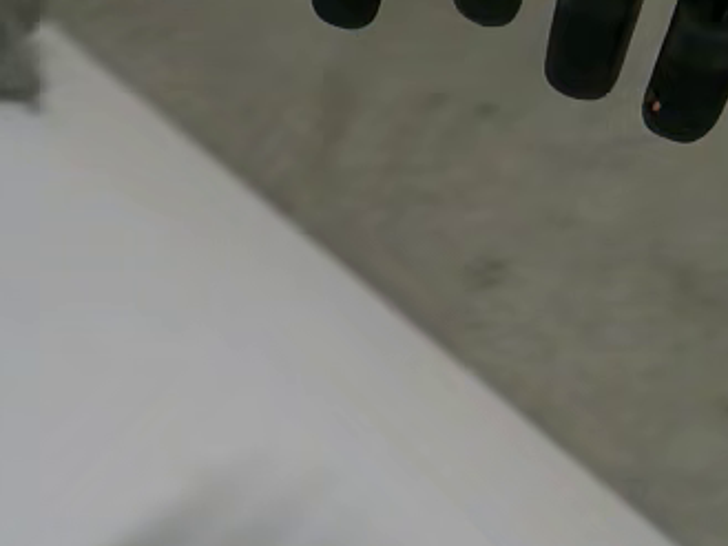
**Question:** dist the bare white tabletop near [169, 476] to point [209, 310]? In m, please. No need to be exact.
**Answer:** 0.16 m

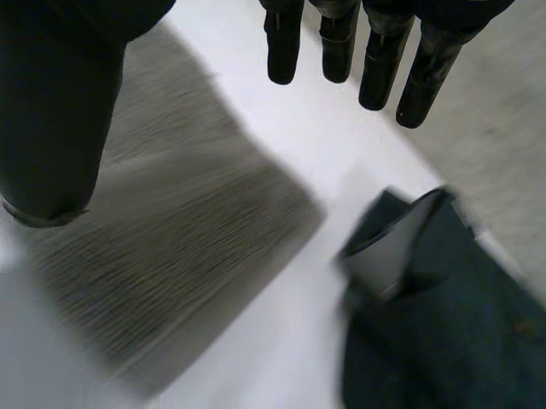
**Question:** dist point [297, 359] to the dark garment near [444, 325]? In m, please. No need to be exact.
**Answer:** 0.09 m

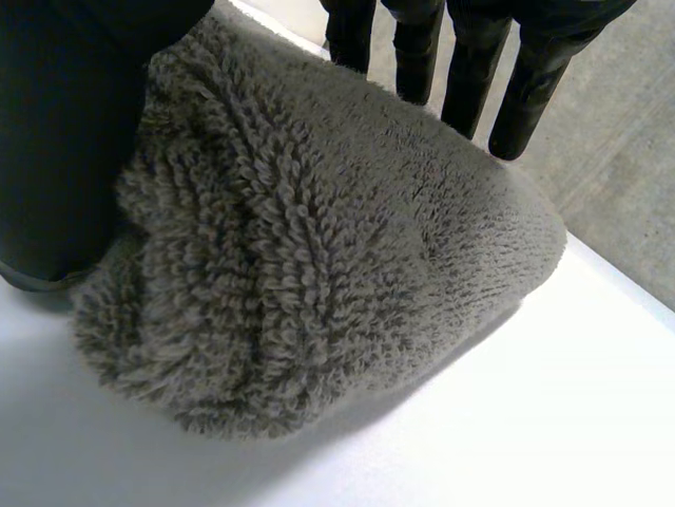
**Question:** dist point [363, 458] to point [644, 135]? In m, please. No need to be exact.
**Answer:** 0.64 m

